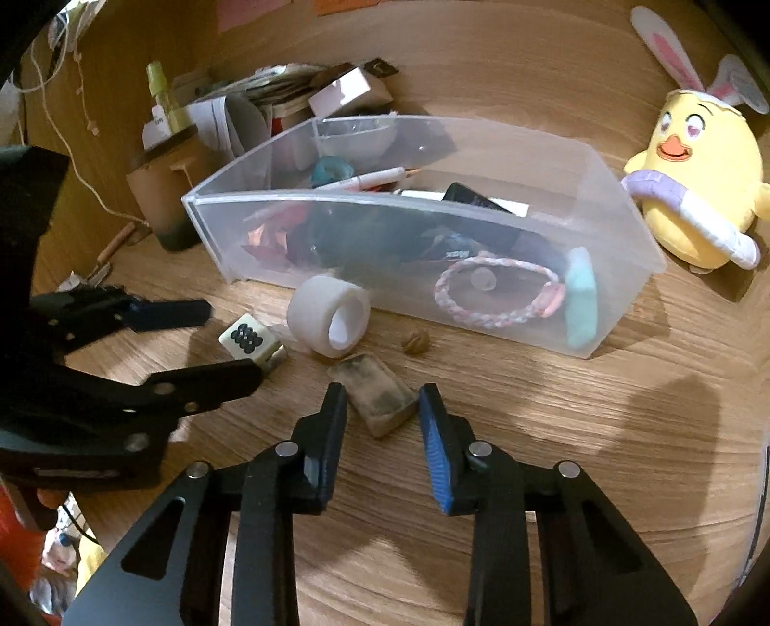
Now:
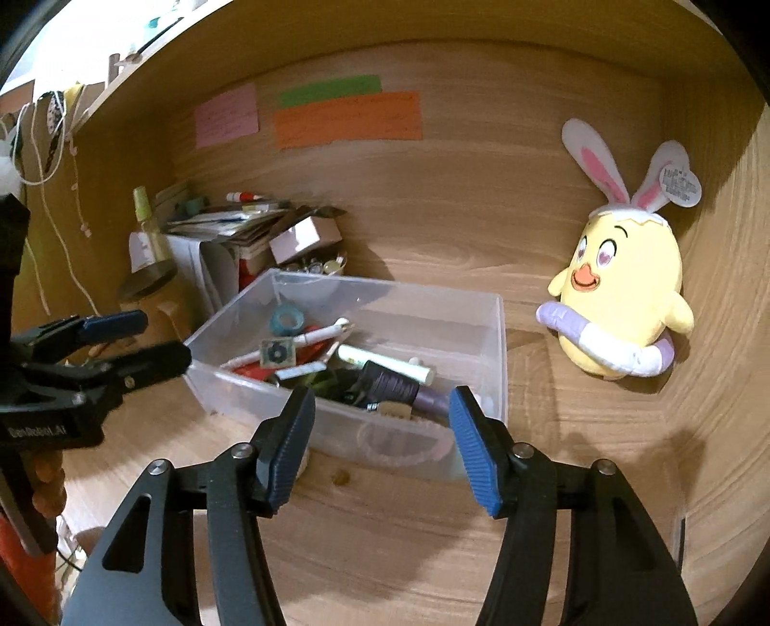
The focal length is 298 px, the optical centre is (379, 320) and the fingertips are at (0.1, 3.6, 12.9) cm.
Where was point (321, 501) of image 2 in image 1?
[391, 380]
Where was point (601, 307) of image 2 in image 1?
[696, 178]
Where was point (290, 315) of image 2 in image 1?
[336, 167]
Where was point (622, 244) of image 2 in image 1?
[709, 122]
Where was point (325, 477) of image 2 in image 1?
[395, 346]
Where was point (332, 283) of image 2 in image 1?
[387, 131]
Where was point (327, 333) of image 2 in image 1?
[386, 176]
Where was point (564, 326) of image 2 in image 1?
[663, 190]
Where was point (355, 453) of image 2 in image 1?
[434, 311]
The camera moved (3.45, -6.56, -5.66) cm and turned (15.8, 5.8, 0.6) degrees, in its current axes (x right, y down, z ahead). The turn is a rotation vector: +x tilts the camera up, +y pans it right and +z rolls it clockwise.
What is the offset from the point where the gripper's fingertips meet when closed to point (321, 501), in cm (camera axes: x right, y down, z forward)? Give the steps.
In image 1: (391, 380)
Lens distortion: too large to triangulate
Depth by eye: about 18.7 cm
Right of the camera: about -4.3 cm
Down from the camera: about 13.3 cm
From the fingertips = (right, down, depth) - fingertips = (-4.3, 13.3, 18.7) - (0.1, 3.6, 12.9) = (-4.4, 9.7, 5.8) cm
Would the fingertips close on that exact spot? no
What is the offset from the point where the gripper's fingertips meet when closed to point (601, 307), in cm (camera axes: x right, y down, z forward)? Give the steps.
In image 1: (696, 178)
Lens distortion: too large to triangulate
Depth by eye: about 21.2 cm
Right of the camera: about 19.8 cm
Down from the camera: about -1.1 cm
From the fingertips = (right, down, depth) - fingertips = (19.8, -1.1, 21.2) - (0.1, 3.6, 12.9) = (19.7, -4.7, 8.3) cm
Would the fingertips close on that exact spot? no
